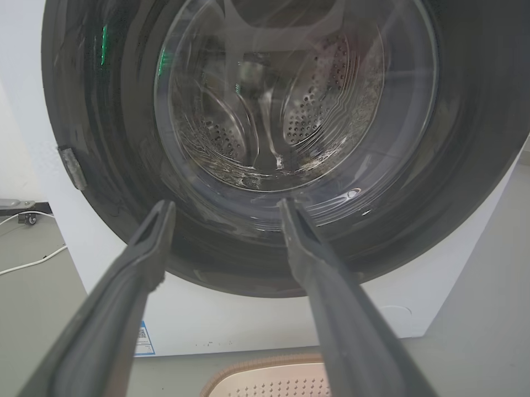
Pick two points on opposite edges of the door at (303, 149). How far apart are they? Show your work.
Physical span ~ 49.7 cm
Endpoints: (58, 149), (520, 149)
Span in the image = 520 - 58 = 462 px
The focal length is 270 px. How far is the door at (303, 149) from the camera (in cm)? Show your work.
Depth = focal length * physical span / span in the image = 270 * 49.7 / 462 = 29.0 cm
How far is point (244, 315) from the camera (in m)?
0.463
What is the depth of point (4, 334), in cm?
60.6
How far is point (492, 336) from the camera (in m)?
0.549
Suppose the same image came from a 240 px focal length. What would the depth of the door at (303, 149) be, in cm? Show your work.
Depth = focal length * physical span / span in the image = 240 * 49.7 / 462 = 25.8 cm
